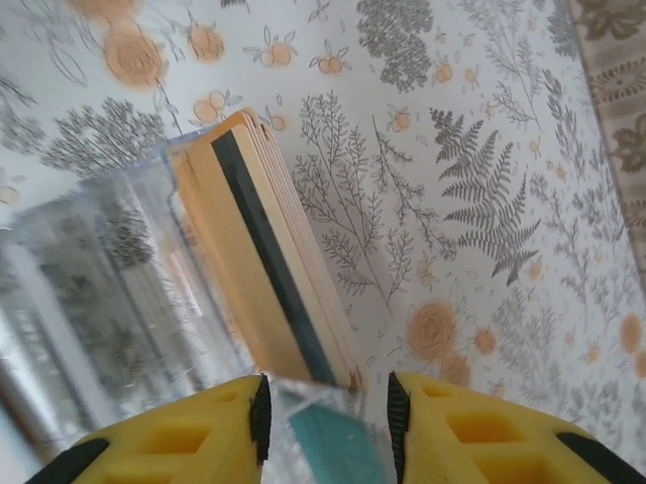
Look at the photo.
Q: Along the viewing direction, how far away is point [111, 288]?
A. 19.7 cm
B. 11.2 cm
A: A
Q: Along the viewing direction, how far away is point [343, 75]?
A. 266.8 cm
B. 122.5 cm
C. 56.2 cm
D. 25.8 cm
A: D
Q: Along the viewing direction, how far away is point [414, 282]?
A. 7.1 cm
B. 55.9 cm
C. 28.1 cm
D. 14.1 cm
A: C
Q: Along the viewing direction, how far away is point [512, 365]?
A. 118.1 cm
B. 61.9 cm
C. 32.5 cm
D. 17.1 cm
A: C
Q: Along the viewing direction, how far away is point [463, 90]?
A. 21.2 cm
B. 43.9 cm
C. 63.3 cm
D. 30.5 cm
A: D
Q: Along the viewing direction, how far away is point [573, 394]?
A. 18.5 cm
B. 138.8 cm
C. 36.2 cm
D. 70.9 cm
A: C
